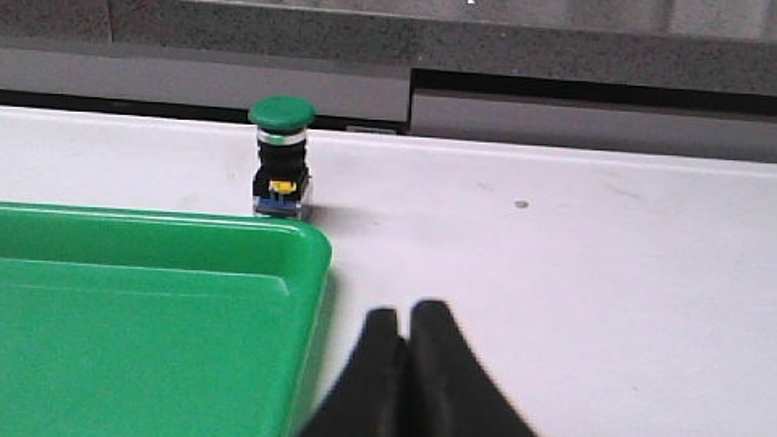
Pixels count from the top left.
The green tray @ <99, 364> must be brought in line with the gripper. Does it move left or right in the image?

Right

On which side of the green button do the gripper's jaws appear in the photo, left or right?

Right

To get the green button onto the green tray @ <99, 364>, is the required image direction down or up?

Down

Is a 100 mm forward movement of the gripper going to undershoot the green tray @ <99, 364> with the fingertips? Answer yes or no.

Yes

